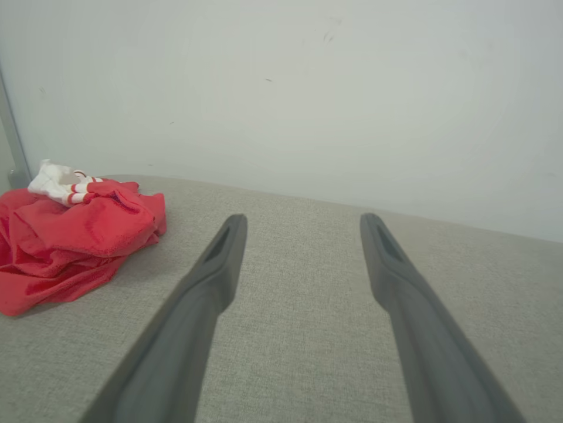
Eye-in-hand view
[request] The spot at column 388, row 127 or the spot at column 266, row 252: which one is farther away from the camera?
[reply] The spot at column 388, row 127.
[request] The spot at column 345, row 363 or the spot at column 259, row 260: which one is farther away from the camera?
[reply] The spot at column 259, row 260.
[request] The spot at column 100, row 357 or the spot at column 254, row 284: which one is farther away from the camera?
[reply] The spot at column 254, row 284.
